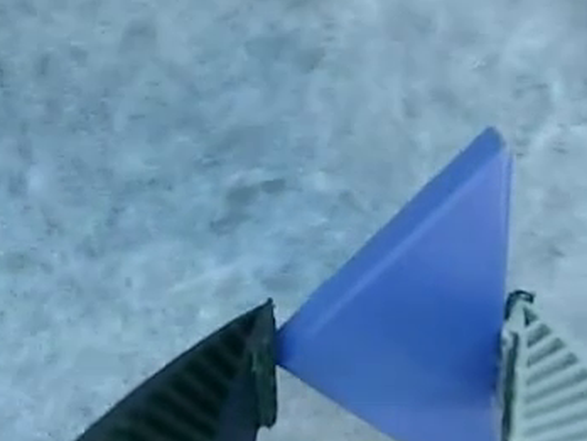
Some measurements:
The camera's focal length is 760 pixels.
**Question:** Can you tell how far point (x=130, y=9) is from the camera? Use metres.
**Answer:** 0.142m

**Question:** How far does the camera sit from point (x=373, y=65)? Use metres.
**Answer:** 0.141m

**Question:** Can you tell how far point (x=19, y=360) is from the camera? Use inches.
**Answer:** 6.6in

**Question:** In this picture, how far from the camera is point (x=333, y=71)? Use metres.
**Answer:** 0.143m

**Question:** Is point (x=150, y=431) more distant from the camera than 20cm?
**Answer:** no

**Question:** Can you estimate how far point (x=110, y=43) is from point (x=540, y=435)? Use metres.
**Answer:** 0.101m

